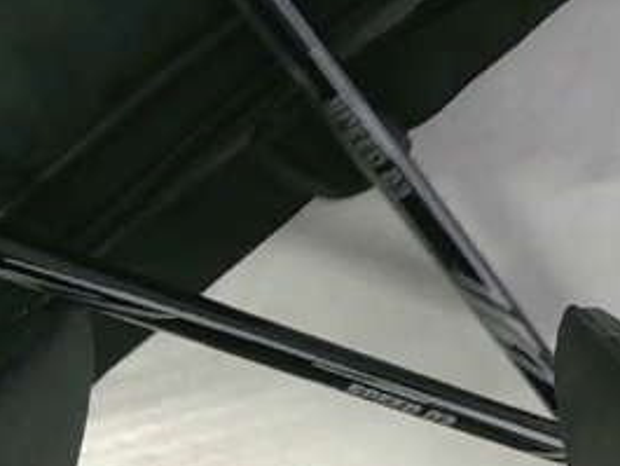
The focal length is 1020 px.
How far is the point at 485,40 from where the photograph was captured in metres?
0.148

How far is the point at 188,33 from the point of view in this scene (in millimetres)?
139

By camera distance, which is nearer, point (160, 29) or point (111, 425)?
point (160, 29)

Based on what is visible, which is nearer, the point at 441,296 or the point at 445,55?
the point at 445,55

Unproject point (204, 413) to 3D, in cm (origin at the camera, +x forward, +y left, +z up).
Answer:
(18.2, 1.8, -3.2)

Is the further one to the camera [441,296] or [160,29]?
[441,296]

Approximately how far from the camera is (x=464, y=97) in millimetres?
157

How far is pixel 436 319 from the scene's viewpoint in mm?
179

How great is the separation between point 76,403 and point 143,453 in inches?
1.68

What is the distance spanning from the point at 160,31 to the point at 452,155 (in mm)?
52

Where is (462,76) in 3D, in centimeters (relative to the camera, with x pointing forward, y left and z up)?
(15.2, -2.3, 2.4)

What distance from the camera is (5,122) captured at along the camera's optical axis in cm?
14.2

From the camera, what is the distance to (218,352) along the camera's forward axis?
0.576ft

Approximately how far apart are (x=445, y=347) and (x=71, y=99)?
8.0cm

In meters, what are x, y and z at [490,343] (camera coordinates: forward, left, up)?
(0.183, -0.033, -0.020)

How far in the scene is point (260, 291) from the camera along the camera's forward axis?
17.0 cm

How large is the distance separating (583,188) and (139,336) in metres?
0.078

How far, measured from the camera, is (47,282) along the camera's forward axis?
0.504 feet

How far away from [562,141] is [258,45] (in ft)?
0.180

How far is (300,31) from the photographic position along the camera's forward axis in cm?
13.4
